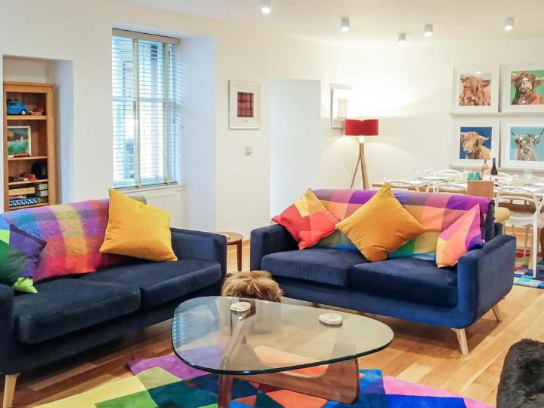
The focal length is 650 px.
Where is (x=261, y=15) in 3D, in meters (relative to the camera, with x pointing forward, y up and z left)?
(6.35, 1.84, 0.10)

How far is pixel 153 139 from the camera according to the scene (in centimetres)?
707

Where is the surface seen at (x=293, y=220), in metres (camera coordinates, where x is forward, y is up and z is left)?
(4.93, -0.13, -0.17)

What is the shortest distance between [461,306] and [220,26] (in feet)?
14.0

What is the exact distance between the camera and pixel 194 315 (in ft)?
11.1

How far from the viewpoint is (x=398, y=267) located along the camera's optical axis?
4154mm

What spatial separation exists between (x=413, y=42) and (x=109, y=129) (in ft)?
13.7

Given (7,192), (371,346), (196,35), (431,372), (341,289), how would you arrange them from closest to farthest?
1. (371,346)
2. (431,372)
3. (341,289)
4. (7,192)
5. (196,35)

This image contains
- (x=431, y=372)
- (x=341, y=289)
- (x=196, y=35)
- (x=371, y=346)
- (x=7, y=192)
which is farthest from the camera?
(x=196, y=35)

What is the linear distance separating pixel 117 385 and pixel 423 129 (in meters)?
6.31

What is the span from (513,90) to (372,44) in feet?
6.23

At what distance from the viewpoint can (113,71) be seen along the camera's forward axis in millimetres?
6569

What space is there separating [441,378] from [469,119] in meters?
5.42

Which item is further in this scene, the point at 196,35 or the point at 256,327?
the point at 196,35

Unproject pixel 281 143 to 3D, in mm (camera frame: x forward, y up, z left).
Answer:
(8664, 806, -123)

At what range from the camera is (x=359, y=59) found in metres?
9.05

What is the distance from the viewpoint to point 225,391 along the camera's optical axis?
298 centimetres

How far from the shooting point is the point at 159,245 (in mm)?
4437

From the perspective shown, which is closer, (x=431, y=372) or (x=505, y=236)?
(x=431, y=372)

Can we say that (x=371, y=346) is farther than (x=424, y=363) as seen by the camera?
No

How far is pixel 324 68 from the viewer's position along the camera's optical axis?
8.47 meters

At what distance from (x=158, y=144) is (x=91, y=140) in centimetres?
128

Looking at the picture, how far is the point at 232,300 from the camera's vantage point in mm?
3554
